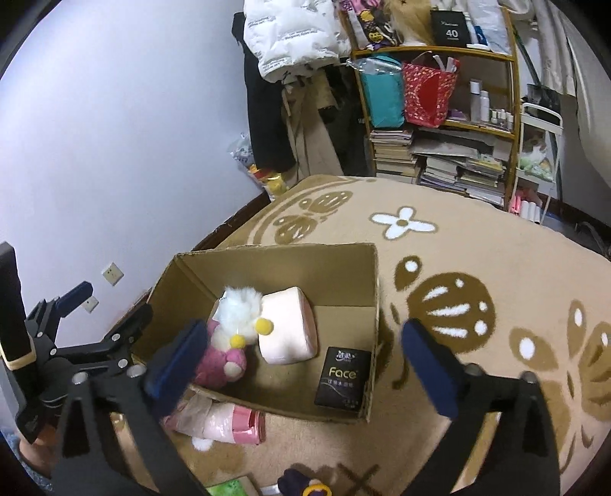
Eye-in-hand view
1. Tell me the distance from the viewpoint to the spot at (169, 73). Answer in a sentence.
The spot at (169, 73) appears at a camera distance of 71 cm.
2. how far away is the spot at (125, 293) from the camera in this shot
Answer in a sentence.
Relative to the camera, the spot at (125, 293) sits at a depth of 92 cm.
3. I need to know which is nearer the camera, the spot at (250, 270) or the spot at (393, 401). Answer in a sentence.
Of the spot at (250, 270) and the spot at (393, 401), the lower depth value goes to the spot at (393, 401).
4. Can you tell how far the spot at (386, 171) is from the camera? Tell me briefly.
The spot at (386, 171) sits 104 cm from the camera.
